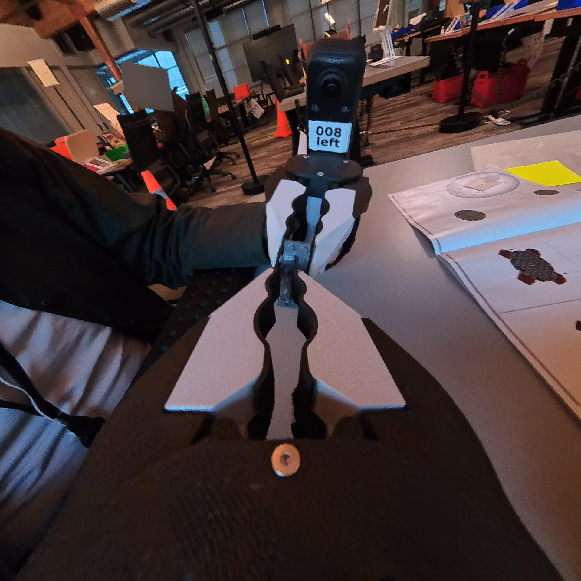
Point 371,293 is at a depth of 0.28 meters.
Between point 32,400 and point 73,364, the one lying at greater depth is point 73,364.
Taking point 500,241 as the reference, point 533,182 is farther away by 0.06 meters.
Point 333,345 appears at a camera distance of 0.08 meters.
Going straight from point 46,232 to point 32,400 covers 0.18 meters.
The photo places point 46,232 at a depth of 0.28 meters.
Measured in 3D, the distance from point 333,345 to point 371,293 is 0.21 meters.
